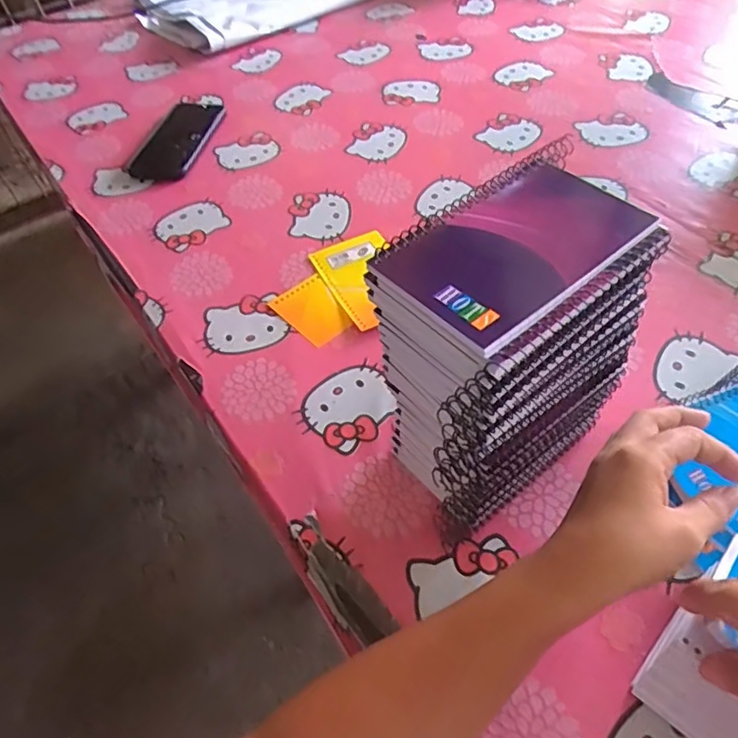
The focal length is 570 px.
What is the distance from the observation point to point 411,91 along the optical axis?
2.644 ft

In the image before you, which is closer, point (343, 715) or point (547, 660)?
point (343, 715)

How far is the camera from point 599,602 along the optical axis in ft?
0.903

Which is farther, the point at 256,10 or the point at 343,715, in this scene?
the point at 256,10

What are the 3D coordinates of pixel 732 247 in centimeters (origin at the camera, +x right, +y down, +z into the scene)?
(36.3, -12.1, 56.2)

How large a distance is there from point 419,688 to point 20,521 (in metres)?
1.571

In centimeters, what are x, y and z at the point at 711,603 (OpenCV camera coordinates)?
(15.9, 10.9, 25.8)

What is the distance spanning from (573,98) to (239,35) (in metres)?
0.529

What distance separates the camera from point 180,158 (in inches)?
28.35

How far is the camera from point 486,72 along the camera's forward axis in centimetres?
83.0

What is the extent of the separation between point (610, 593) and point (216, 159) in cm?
66.2

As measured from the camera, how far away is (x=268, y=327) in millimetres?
540

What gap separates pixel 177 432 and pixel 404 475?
1205 mm

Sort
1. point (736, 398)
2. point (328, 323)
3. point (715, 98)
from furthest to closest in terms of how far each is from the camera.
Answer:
1. point (715, 98)
2. point (328, 323)
3. point (736, 398)

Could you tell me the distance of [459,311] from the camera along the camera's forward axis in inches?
10.28

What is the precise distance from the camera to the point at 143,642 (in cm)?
143.6

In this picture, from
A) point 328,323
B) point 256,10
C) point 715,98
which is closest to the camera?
point 328,323

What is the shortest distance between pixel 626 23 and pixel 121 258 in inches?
33.19

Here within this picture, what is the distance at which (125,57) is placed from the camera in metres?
0.914

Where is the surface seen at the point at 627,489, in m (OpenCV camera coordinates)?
(0.132, 0.062, 0.288)

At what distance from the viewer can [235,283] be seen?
0.582 m

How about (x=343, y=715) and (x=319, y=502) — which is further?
(x=319, y=502)

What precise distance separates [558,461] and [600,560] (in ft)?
0.510
